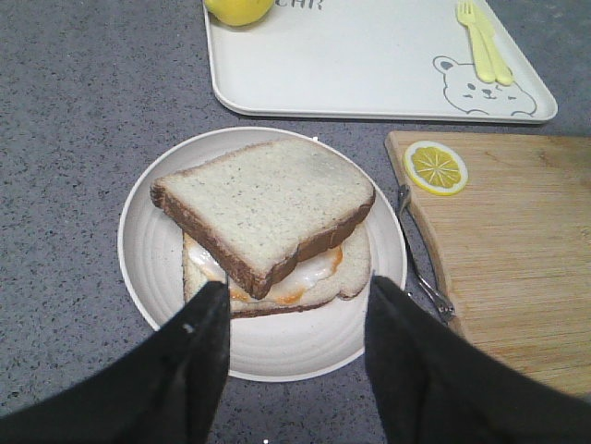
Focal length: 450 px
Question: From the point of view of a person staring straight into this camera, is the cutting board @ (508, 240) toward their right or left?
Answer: left

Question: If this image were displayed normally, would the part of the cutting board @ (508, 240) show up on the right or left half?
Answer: right

